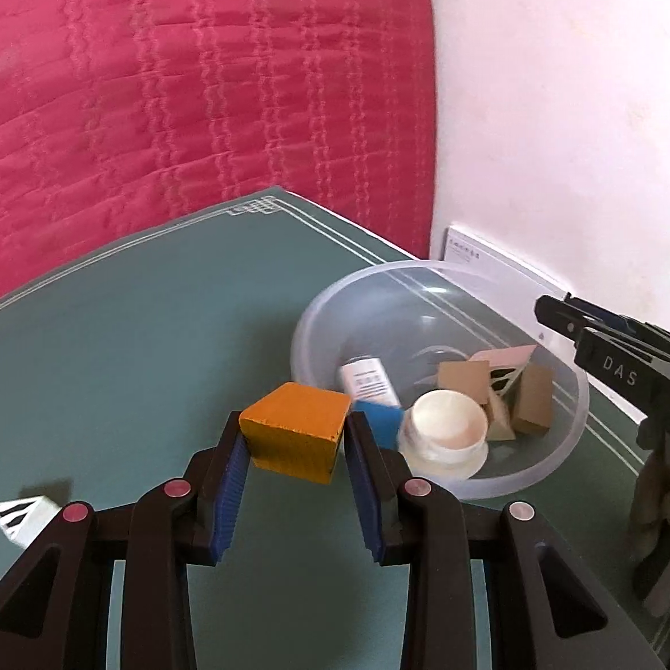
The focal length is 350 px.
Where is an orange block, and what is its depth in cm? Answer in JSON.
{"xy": [295, 434], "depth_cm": 9.7}
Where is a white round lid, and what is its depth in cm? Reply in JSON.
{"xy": [449, 423], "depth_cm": 19.6}
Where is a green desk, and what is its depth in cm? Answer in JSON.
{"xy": [115, 355], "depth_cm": 29.8}
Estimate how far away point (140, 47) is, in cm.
36.4
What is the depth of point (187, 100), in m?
0.46
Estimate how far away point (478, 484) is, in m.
0.15
